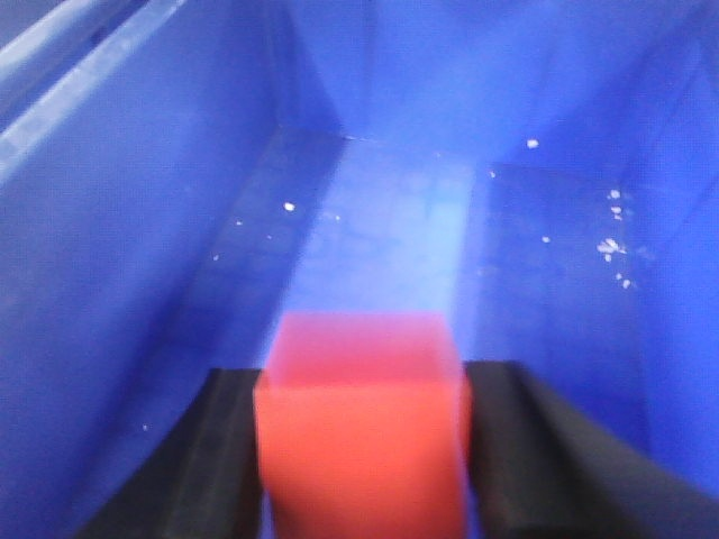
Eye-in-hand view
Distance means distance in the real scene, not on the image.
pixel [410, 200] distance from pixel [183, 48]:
205 millimetres
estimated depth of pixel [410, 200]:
452 millimetres
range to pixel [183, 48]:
332 millimetres
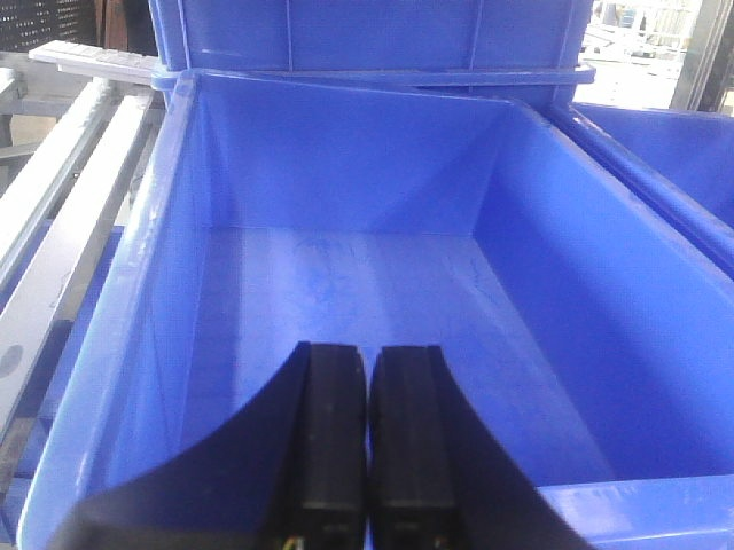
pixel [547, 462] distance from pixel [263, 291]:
284 millimetres
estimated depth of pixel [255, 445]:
79 millimetres
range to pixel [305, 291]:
548 millimetres
